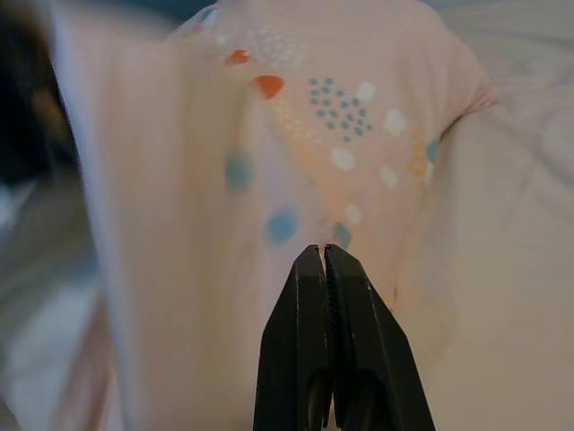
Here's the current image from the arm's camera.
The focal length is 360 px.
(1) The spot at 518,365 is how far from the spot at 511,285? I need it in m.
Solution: 0.061 meters
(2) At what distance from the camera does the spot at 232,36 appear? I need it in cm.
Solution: 30.9 centimeters
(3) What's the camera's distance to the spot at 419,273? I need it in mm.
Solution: 297 millimeters
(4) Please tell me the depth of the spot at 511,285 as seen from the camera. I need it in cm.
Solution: 27.7 centimeters
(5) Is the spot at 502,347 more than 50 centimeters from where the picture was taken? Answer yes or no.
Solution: no
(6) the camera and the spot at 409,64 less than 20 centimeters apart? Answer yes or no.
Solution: no
